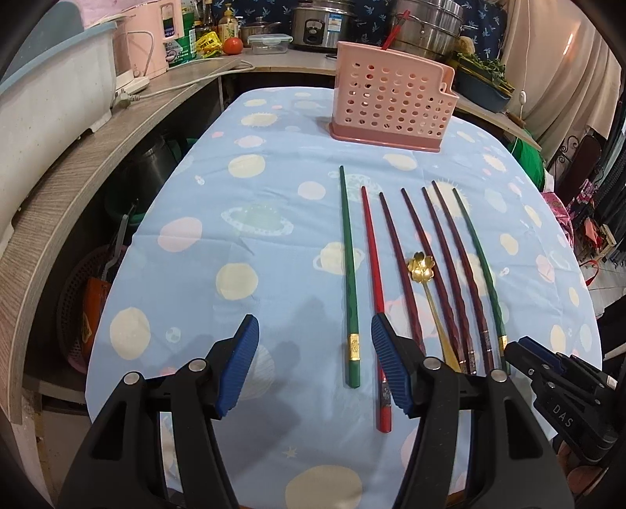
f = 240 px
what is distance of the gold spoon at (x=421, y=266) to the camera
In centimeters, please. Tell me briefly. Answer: 20.0cm from the camera.
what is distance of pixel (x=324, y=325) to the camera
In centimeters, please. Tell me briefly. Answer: 17.3cm from the camera.
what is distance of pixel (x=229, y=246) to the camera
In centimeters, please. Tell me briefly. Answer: 20.6cm from the camera.
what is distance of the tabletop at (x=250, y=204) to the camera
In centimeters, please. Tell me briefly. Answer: 23.7cm from the camera.
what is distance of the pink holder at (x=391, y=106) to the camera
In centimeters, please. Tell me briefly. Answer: 27.3cm from the camera.
